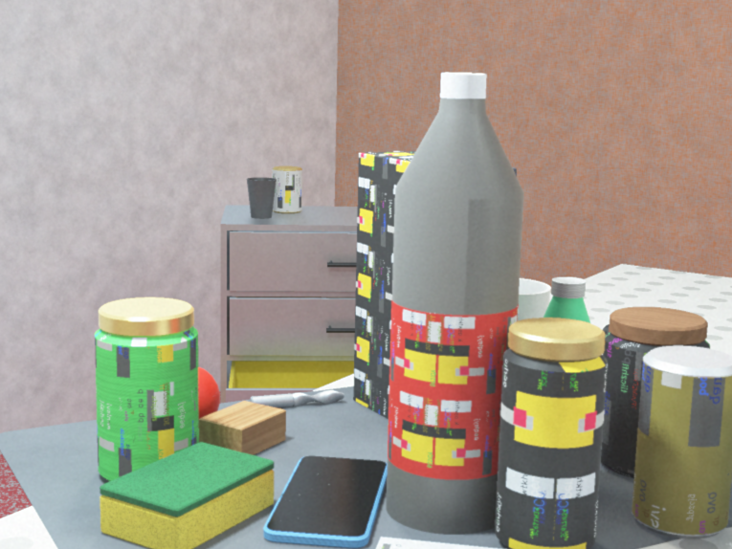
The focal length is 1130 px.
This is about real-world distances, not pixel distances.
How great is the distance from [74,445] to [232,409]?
133mm

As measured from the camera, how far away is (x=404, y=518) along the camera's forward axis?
0.788m

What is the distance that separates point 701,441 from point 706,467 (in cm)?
1.9

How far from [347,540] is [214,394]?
247 millimetres

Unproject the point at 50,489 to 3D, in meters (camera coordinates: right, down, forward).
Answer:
(-0.234, 0.159, 0.837)

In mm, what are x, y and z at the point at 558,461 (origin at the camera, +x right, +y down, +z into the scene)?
(122, 119, 719)

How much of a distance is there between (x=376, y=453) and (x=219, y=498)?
19.8 centimetres

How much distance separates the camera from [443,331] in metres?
0.748

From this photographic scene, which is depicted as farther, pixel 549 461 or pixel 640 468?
pixel 640 468

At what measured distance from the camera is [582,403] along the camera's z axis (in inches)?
28.13

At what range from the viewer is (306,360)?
2657 mm

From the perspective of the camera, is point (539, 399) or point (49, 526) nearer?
point (539, 399)

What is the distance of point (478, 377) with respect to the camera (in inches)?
29.77

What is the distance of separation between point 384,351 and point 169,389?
0.242 meters

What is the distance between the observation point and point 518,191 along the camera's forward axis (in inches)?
29.62

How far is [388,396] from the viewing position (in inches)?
39.71

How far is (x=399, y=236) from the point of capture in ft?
2.500

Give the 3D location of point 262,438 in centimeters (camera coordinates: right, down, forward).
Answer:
(-8.4, 13.4, 92.3)

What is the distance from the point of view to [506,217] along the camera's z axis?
743mm

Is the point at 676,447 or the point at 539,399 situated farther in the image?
the point at 676,447

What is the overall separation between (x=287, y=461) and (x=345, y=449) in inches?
2.20
